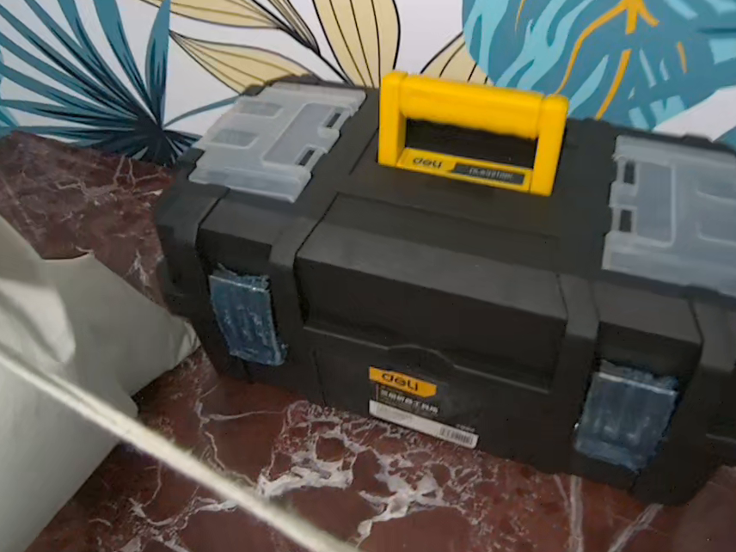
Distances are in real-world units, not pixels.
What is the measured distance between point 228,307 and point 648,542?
332 millimetres

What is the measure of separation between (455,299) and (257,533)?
22.3 centimetres

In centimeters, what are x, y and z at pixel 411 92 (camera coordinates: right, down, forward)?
(3.0, -11.2, 37.6)

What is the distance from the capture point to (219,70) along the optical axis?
612mm

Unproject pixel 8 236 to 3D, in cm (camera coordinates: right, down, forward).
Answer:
(-20.5, -2.2, 35.3)

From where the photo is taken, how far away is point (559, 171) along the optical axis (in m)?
0.382

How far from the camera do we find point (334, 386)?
0.454 meters

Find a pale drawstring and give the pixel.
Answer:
[157,446]

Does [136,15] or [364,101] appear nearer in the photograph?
[364,101]

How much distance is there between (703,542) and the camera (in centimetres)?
39.2

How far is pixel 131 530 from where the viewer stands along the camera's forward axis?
0.437 metres

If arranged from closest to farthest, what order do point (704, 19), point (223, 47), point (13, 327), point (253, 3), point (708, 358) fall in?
point (708, 358) < point (13, 327) < point (704, 19) < point (253, 3) < point (223, 47)

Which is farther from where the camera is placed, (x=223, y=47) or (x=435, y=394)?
(x=223, y=47)

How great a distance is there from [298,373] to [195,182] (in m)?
0.154

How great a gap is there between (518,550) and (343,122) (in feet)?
1.031

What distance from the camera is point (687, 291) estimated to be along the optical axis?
0.306 metres

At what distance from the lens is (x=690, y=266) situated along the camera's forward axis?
0.315 metres

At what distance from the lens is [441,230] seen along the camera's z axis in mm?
355
